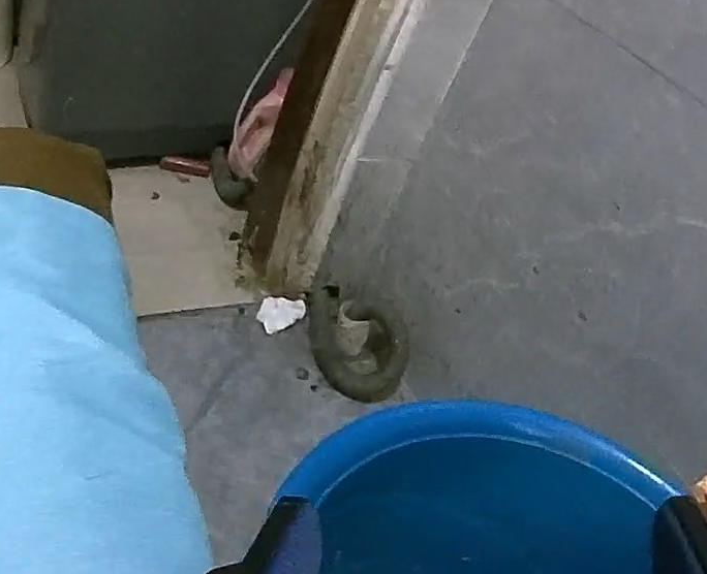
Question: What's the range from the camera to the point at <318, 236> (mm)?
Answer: That's 933 millimetres.

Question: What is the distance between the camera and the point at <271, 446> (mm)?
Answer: Roughly 800 millimetres from the viewpoint.

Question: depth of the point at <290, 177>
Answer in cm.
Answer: 89.6 centimetres.

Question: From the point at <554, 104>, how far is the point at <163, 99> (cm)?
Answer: Close to 70.0 centimetres.

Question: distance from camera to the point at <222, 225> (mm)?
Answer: The depth is 1094 millimetres.

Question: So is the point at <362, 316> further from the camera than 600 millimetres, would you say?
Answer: yes

